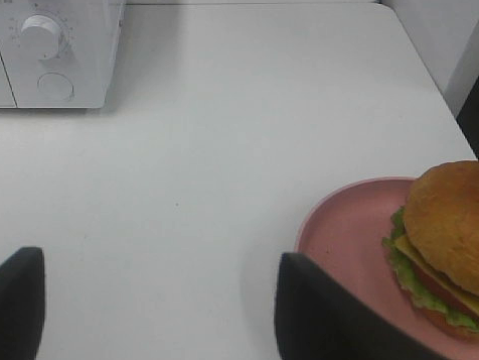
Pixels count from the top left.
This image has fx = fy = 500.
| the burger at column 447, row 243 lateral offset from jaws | right by 0.168 meters |
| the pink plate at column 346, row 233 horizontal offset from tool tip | right by 0.148 meters |
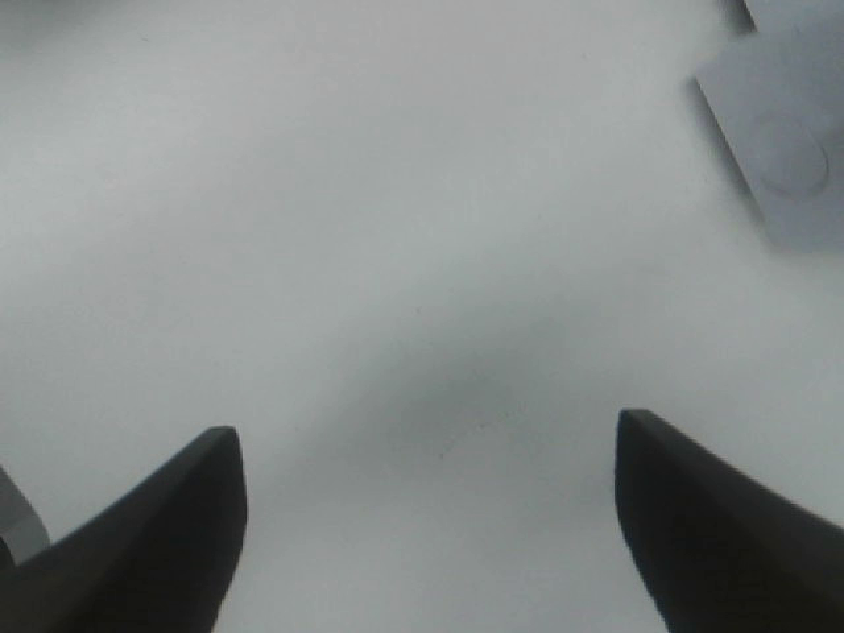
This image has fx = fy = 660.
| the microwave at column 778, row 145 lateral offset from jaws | right by 0.131 meters |
